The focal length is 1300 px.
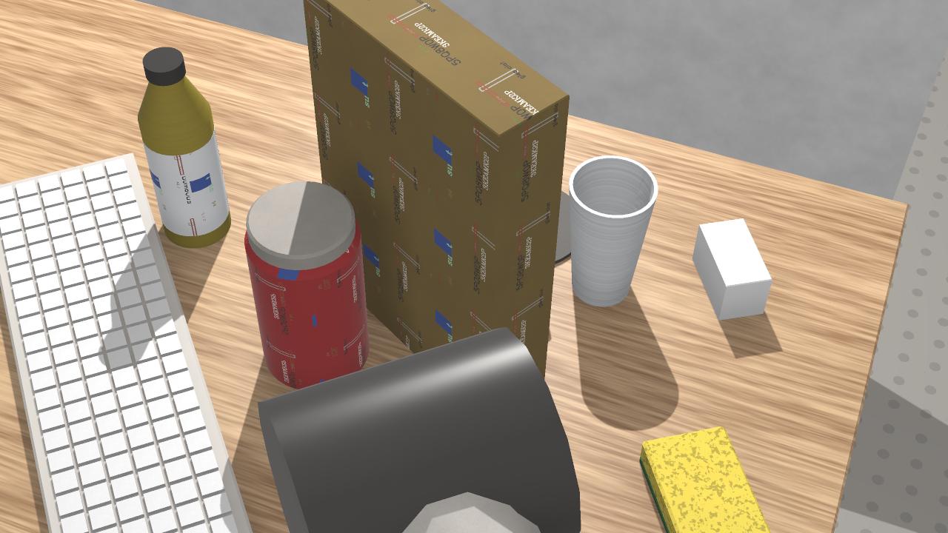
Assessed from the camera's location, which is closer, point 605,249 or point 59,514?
point 59,514

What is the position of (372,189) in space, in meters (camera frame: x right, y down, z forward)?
(-0.072, -0.054, 0.924)

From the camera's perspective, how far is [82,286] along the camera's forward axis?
1.034 meters

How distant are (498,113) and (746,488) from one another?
1.094 ft

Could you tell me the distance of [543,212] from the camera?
2.755ft

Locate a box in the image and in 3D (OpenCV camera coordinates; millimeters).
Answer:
(441, 168), at (-21, -62, 828)

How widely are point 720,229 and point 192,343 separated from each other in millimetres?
427

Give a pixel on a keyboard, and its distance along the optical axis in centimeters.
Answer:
[109, 360], 98.5 centimeters

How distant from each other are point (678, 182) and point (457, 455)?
695 mm

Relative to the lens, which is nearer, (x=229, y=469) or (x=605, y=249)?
(x=229, y=469)

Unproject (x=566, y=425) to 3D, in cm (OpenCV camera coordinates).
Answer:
(6.9, 11.9, 97.2)

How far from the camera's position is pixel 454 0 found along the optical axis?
5.340 ft

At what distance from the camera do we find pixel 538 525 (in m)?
0.506

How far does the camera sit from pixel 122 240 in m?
1.067

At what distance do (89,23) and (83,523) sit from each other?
58.2 cm

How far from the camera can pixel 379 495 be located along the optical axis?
48.2 cm

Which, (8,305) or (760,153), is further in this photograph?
(760,153)

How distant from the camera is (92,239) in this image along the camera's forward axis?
3.504ft

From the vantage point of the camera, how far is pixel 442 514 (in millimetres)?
485
